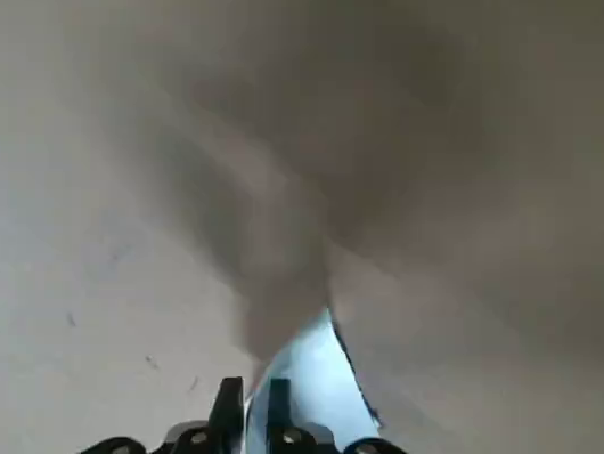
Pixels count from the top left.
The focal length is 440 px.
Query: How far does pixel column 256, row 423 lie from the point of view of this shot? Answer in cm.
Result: Roughly 16.6 centimeters.
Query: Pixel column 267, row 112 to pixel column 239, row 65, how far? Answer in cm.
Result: Close to 1.9 centimeters.
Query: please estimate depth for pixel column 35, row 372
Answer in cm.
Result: Somewhere near 17.4 centimeters.
